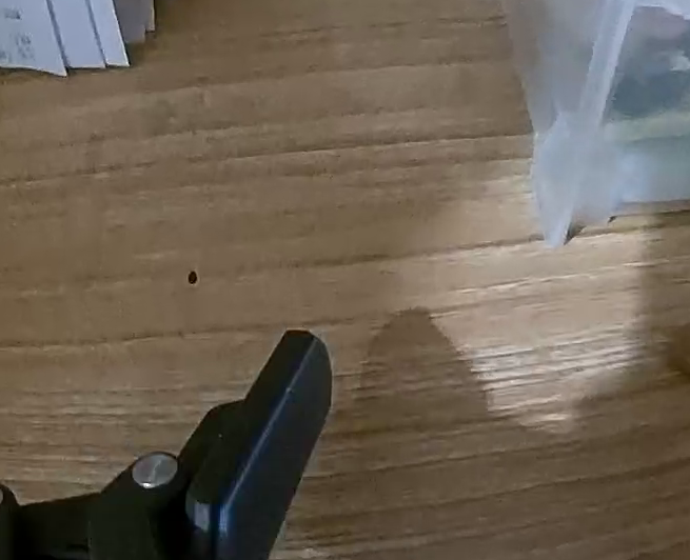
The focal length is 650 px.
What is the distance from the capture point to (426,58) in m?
0.20

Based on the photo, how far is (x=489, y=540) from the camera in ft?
0.41

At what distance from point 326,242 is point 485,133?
57 mm

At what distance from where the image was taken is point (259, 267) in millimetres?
165

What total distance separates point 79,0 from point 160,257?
3.58 inches

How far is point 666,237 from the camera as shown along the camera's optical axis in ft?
0.51

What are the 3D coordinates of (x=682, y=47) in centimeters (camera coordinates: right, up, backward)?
(6.1, 4.2, -10.1)

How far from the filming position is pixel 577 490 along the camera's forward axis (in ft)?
0.42

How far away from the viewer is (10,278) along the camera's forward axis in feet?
0.57

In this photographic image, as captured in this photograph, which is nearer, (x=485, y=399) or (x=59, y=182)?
(x=485, y=399)

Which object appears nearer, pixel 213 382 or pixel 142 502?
pixel 142 502

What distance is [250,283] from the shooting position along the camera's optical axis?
164 mm

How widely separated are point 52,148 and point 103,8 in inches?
1.87

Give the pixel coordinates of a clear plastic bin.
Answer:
(587, 62)

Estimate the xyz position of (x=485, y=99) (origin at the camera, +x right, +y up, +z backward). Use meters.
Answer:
(0.042, 0.055, -0.187)

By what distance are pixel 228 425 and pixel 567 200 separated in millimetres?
94

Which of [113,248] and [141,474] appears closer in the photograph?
[141,474]

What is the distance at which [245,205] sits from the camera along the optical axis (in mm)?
176
